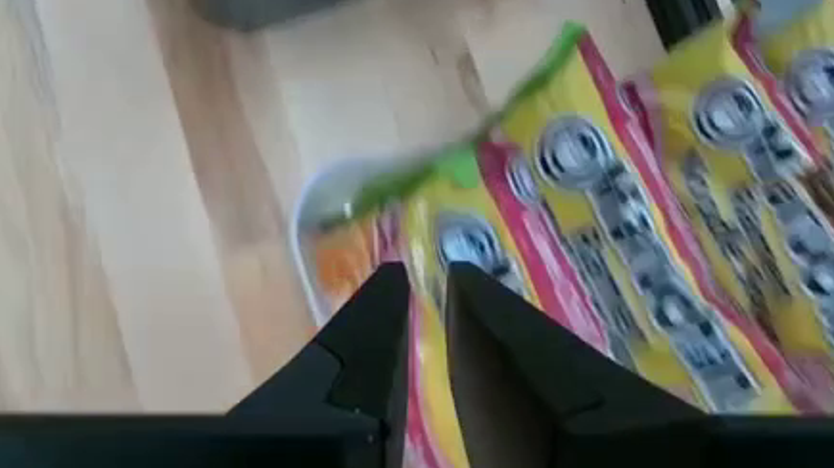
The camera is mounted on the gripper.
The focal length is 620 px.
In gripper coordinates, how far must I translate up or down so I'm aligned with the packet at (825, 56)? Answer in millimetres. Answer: Up by 27 mm
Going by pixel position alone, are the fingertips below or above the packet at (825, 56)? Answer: Below
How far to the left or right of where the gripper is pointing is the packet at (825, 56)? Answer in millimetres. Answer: Right by 127 mm
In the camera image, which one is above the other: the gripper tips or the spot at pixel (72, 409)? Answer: The gripper tips
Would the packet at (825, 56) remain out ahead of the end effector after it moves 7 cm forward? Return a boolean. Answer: True
